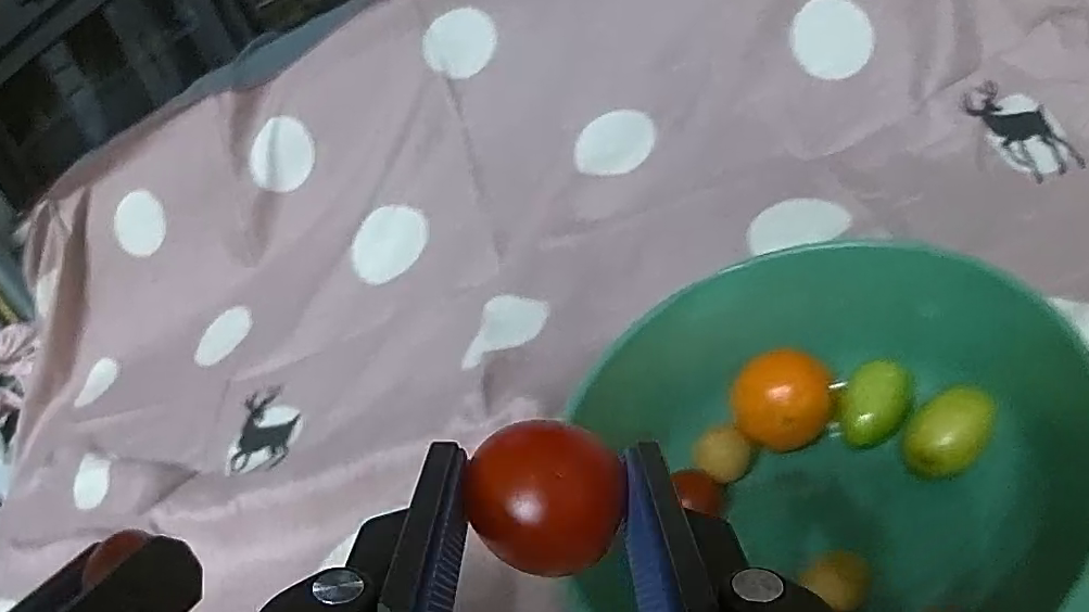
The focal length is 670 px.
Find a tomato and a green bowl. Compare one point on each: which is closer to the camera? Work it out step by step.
Tomato: at (545, 492), depth ≈ 10.6 cm
Green bowl: at (1003, 546), depth ≈ 20.3 cm
Comparison: 10.6 < 20.3
Closer to the camera: tomato
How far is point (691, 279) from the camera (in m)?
0.404
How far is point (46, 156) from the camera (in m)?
1.156
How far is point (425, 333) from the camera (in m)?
0.462
